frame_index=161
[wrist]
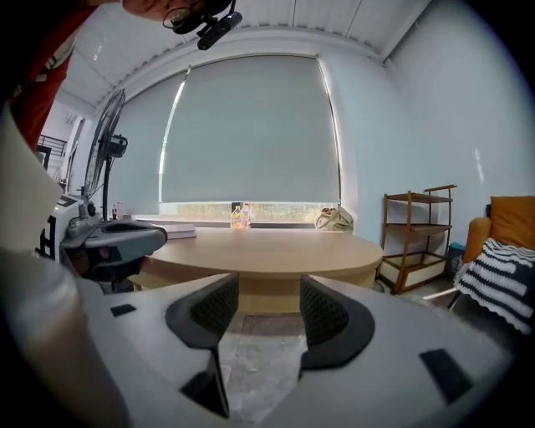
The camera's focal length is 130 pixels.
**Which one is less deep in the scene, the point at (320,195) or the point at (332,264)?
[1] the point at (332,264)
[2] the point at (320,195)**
1

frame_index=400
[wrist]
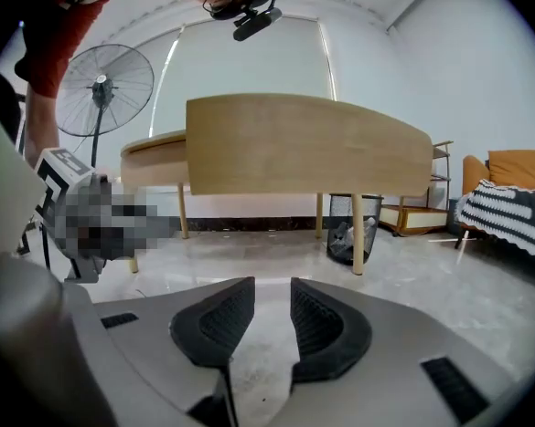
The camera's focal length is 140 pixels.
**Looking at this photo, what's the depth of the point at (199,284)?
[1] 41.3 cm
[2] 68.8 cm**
1

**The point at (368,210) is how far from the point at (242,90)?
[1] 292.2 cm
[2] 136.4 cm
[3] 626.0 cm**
2

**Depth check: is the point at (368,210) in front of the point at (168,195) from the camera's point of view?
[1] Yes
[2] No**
1

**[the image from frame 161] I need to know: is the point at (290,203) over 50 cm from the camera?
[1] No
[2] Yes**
2

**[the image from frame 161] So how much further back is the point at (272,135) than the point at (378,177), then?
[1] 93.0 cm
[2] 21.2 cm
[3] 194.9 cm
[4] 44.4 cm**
2

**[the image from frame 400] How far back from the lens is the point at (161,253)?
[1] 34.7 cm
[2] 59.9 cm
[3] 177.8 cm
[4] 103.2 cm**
2

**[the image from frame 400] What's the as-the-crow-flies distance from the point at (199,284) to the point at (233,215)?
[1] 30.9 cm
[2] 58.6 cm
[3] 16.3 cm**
2

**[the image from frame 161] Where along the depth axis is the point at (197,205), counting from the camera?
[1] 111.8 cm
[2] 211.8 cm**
1

